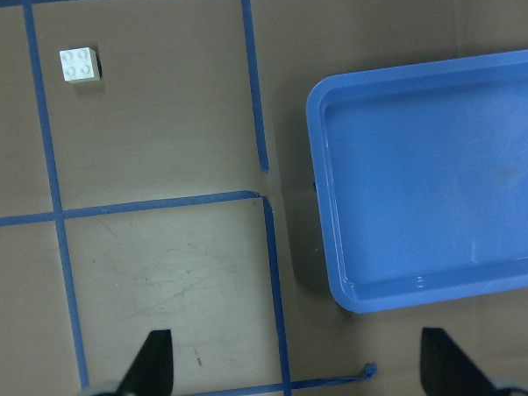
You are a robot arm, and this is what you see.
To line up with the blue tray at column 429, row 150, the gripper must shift right.
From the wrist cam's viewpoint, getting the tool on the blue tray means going up.
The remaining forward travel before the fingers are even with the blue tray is 33.1 centimeters.
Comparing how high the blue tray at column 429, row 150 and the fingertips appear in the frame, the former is higher.
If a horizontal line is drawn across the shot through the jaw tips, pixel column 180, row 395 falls below it.
